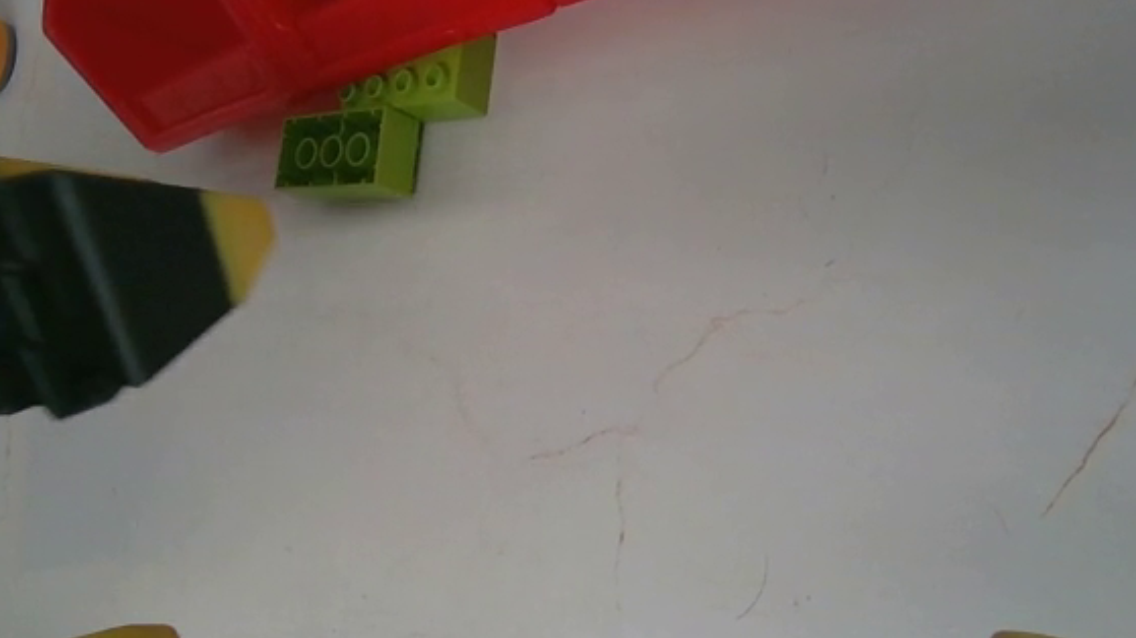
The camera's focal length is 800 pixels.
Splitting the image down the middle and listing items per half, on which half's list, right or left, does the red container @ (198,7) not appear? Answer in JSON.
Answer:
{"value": "right"}
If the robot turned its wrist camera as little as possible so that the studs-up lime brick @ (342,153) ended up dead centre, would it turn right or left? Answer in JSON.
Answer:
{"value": "left"}
